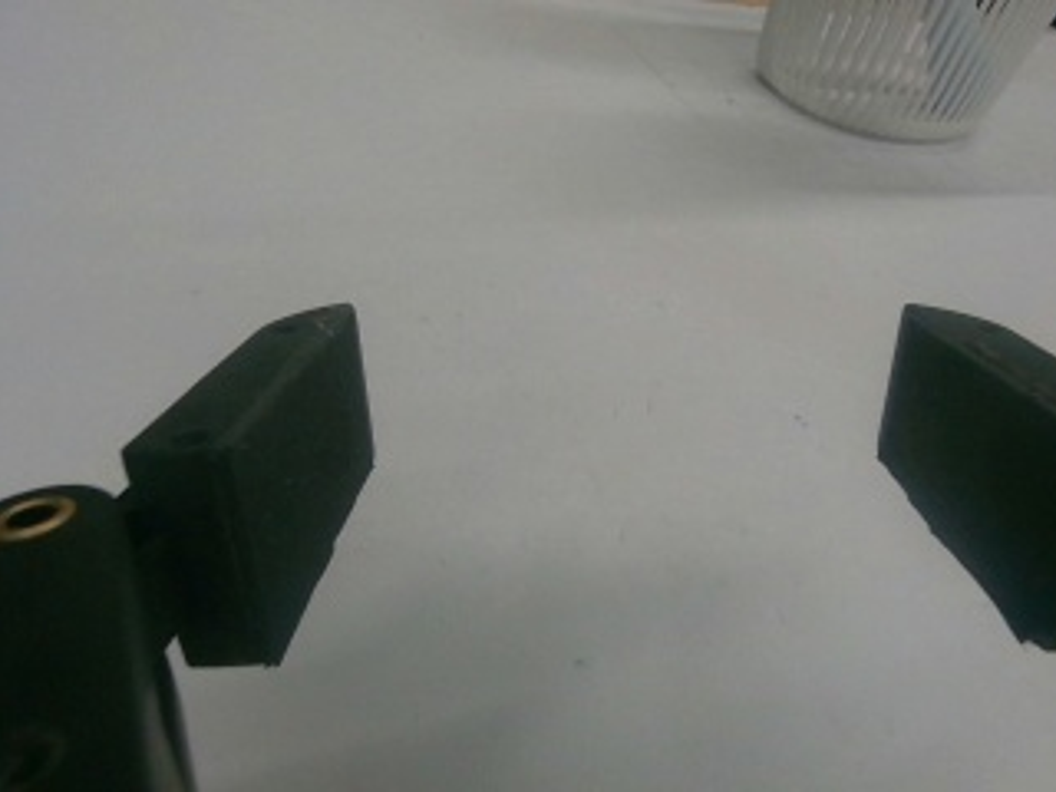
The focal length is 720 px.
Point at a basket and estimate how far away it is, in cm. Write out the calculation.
Position in the image: (899, 61)
Opposite edges: (757, 70), (1018, 70)
Apparent span = 1018 - 757 = 261 px
Physical span ≈ 12.2 cm
Distance = focal length × physical span / apparent span = 720 × 12.2 / 261 = 33.7 cm
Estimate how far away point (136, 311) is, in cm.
17.3
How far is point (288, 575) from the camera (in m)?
0.080
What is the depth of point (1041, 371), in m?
0.086
